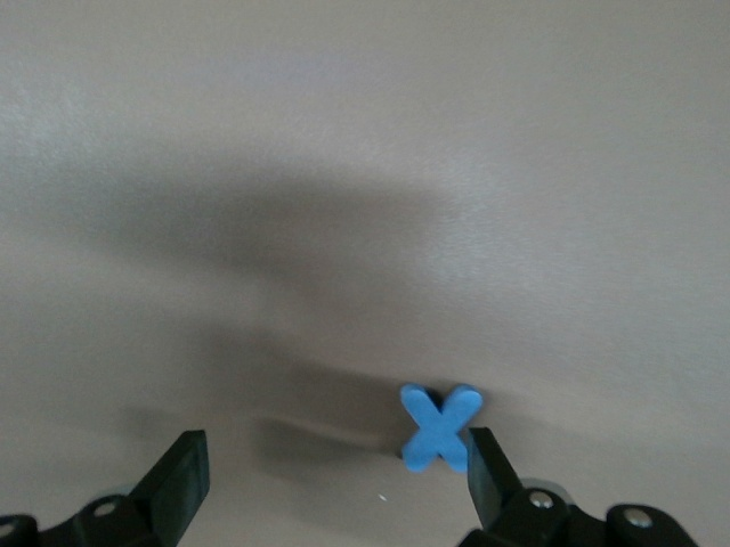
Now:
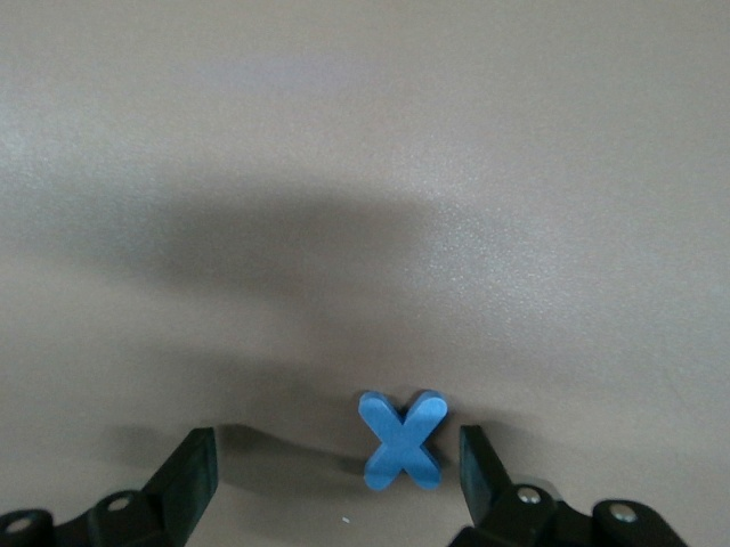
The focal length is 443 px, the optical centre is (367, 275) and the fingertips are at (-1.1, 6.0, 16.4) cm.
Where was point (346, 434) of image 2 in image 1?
[388, 421]
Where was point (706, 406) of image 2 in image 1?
[711, 406]
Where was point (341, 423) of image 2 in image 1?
[383, 410]
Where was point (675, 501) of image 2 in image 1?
[680, 492]
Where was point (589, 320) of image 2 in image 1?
[610, 326]
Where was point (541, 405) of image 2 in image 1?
[562, 400]
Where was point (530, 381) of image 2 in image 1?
[555, 379]
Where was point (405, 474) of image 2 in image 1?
[441, 459]
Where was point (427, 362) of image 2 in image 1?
[458, 356]
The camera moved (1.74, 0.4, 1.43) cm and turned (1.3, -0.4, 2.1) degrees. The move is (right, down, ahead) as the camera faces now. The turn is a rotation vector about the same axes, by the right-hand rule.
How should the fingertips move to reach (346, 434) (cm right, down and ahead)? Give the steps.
Same point in image 1: (388, 421)
Lens distortion: small
With the camera's turn undone = (388, 421) rotated by (-1.3, 0.4, -2.1) degrees = (397, 431)
Shift in x = 397 − 346 = 51 px
Pixels from centre = 397 − 367 = 30 px
Depth = (focal length × move right − pixels from centre × move ahead) / shift = (443 × 1.74 − 30 × 1.43) / 51 = (770.82 − 42.9) / 51 = 727.92 / 51 = 14.3 cm
Right of the camera = (x − centre x) × depth / focal length = (346 − 367) × 14.3 / 443 = -0.7 cm
Down from the camera = (y − centre y) × depth / focal length = (434 − 275) × 14.3 / 443 = 5.1 cm
From the fingertips = (right, down, depth) − fingertips = (-0.7, 5.1, 14.3) − (-1.1, 6.0, 16.4) = (0.4, -0.9, -2.1) cm
Would closing now pinch that exact spot? maybe
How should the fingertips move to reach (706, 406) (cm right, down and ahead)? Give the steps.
Same point in image 1: (711, 406)
Lens distortion: small
With the camera's turn undone = (711, 406) rotated by (-1.3, 0.4, -2.1) degrees = (723, 405)
Shift in x = 723 − 706 = 17 px
Pixels from centre = 723 − 367 = 356 px
Depth = (focal length × move right − pixels from centre × move ahead) / shift = (443 × 1.74 − 356 × 1.43) / 17 = (770.82 − 509.08) / 17 = 261.74 / 17 = 15.4 cm
Right of the camera = (x − centre x) × depth / focal length = (706 − 367) × 15.4 / 443 = 11.8 cm
Down from the camera = (y − centre y) × depth / focal length = (406 − 275) × 15.4 / 443 = 4.6 cm
From the fingertips = (right, down, depth) − fingertips = (11.8, 4.6, 15.4) − (-1.1, 6.0, 16.4) = (12.9, -1.4, -1.0) cm
Would closing now pinch that exact spot? no
